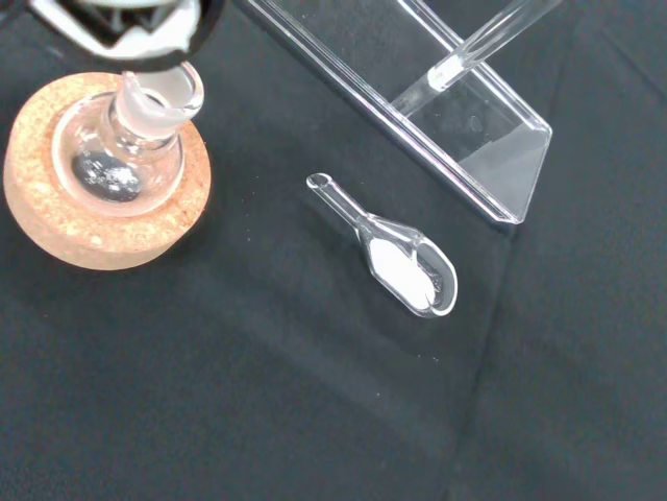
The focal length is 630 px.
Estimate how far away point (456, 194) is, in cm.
40.6
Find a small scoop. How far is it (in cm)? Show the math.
Position in the image: (406, 261)
Opposite edges: (311, 175), (453, 305)
Span in the image = sqrt((453 - 311)^2 + (305 - 175)^2) = 193 px
Actual span: about 10.7 cm
Depth = focal length * actual span / span in the image = 630 * 10.7 / 193 = 34.9 cm
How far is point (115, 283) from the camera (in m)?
0.276
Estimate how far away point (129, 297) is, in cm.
27.7
